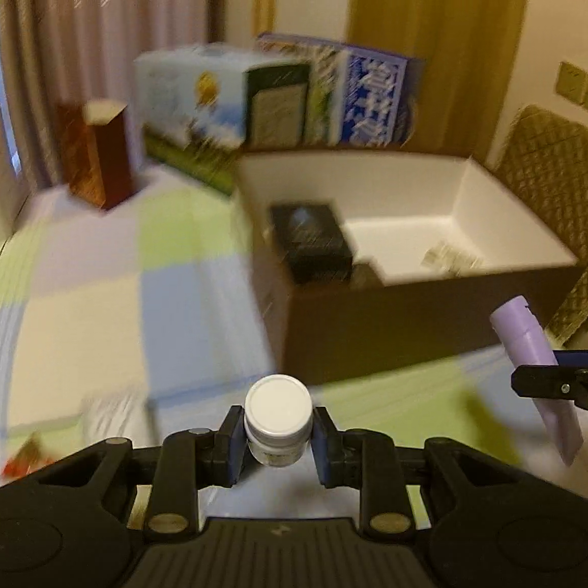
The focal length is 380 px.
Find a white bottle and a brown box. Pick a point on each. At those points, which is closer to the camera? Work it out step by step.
White bottle: pixel (277, 403), depth ≈ 12.8 cm
Brown box: pixel (90, 129), depth ≈ 39.6 cm
Comparison: 12.8 < 39.6
Closer to the camera: white bottle
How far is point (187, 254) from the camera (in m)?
0.445
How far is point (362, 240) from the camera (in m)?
0.479
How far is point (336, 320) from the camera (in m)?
0.265
